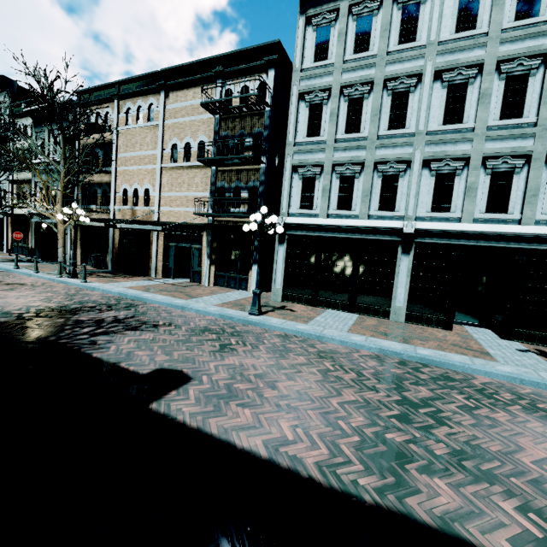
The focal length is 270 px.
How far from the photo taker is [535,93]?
8578 mm

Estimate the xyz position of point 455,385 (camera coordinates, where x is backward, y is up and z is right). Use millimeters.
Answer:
(-5578, -2292, 3722)

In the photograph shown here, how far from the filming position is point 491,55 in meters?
8.84

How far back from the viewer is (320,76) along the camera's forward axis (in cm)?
1120

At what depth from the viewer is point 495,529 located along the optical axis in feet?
8.44

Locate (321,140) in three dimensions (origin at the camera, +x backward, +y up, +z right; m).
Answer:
(-11.38, 5.53, 2.01)

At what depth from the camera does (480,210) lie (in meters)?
9.26

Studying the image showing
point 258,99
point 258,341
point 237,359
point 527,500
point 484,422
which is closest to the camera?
point 527,500

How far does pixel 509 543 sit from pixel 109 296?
1230cm

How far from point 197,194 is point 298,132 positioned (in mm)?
6576

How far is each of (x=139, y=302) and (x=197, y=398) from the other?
24.1 ft

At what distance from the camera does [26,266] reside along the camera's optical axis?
16.7 m

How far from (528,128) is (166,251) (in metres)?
16.9

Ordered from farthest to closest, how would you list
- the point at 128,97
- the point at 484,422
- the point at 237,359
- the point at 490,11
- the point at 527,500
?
1. the point at 128,97
2. the point at 490,11
3. the point at 237,359
4. the point at 484,422
5. the point at 527,500

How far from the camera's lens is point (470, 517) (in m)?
2.67

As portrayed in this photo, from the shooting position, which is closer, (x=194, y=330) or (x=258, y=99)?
(x=194, y=330)

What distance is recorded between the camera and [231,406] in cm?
416

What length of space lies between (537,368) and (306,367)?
18.7ft

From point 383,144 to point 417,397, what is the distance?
9.03 m

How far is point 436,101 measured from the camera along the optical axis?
31.8 ft

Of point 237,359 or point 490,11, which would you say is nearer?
point 237,359

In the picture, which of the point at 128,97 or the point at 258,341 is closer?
the point at 258,341

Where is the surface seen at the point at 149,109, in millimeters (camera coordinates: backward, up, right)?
(-16656, 9968, -7573)
